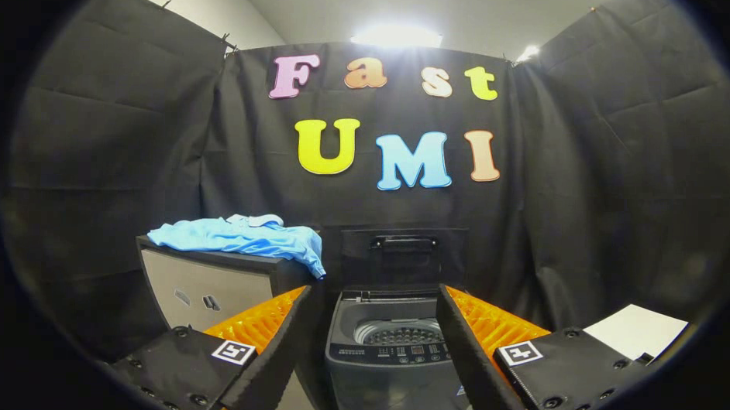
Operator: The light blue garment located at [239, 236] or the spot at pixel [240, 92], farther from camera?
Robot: spot at pixel [240, 92]
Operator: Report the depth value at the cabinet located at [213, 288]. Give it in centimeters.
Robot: 40.1
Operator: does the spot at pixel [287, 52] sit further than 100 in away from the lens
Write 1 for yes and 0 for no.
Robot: 0
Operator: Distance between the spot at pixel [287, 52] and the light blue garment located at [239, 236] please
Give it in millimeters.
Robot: 1334
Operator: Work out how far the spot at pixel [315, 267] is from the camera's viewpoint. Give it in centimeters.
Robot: 50.1
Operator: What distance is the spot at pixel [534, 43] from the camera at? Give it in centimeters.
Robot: 188.6
